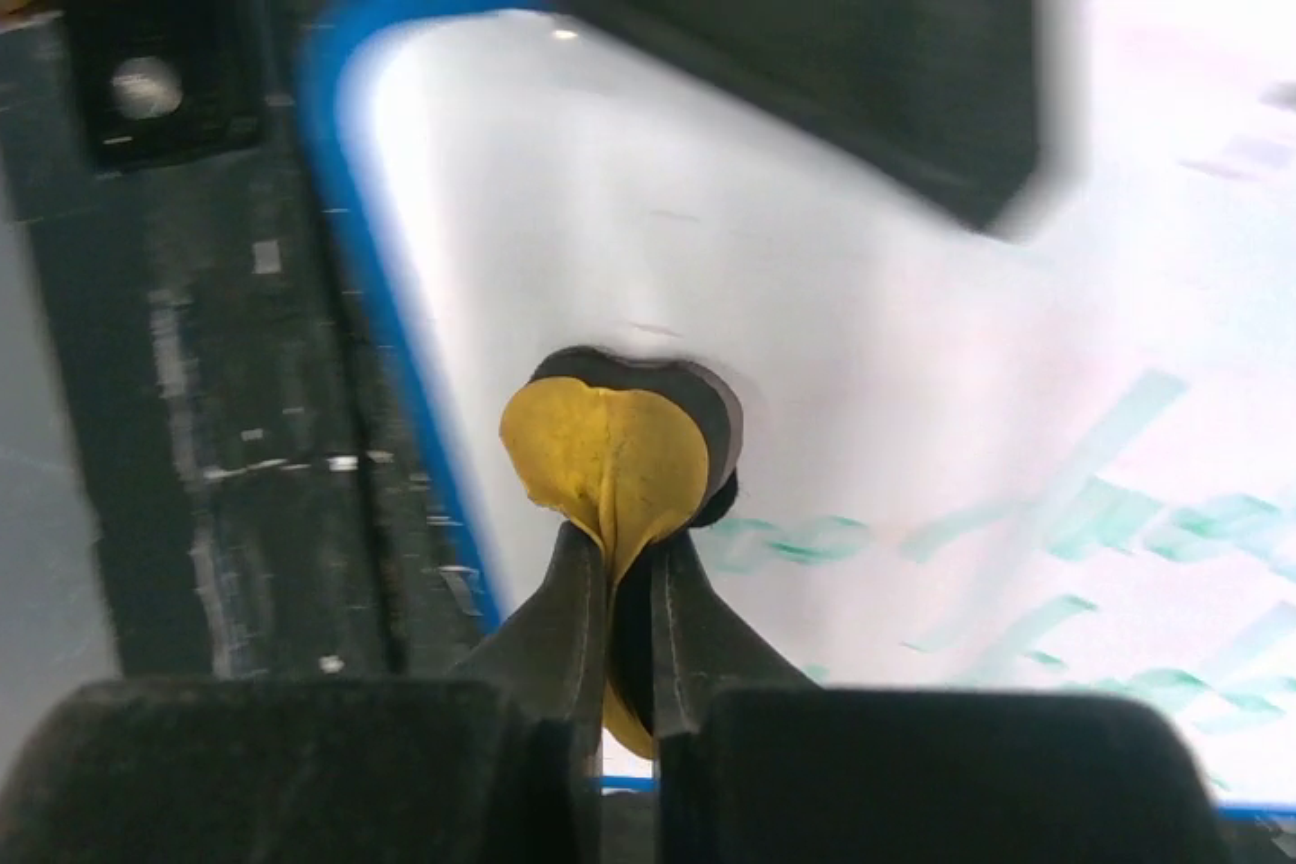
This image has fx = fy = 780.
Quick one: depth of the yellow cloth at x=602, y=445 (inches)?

4.6 inches

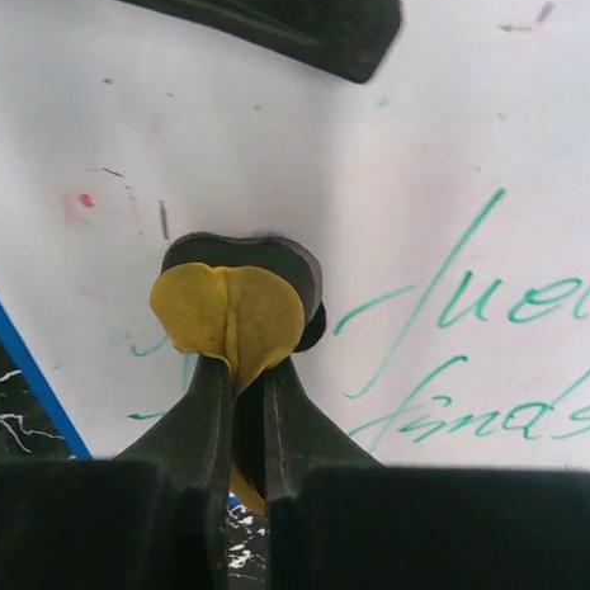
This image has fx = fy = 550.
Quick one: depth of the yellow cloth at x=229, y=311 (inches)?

4.6 inches

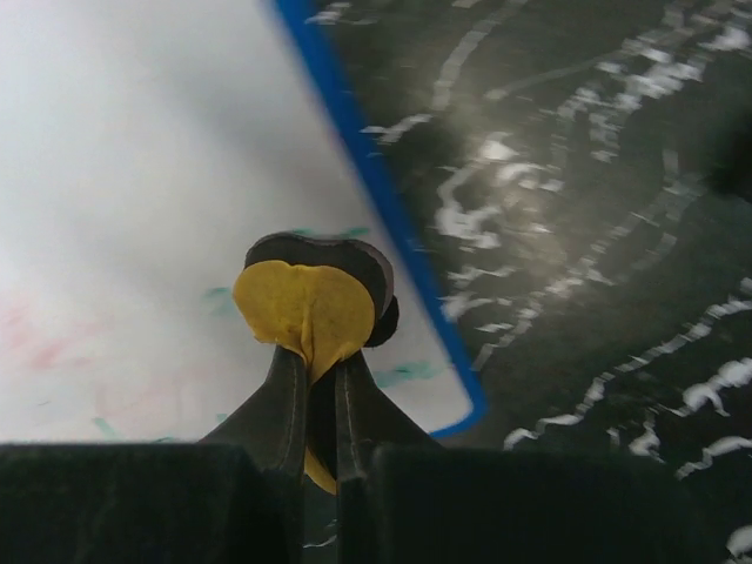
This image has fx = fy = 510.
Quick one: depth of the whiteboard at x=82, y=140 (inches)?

8.5 inches

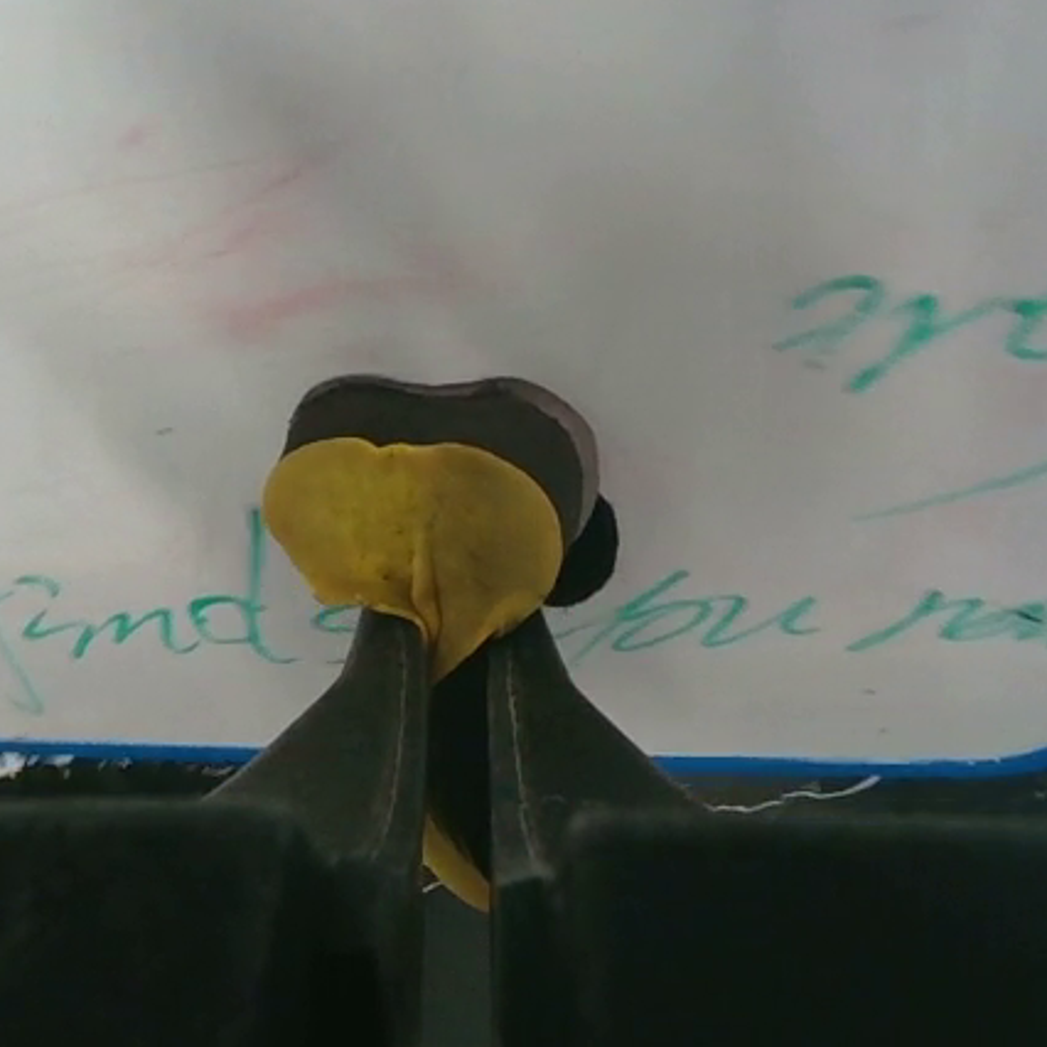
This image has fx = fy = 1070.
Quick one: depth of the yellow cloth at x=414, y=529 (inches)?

4.6 inches

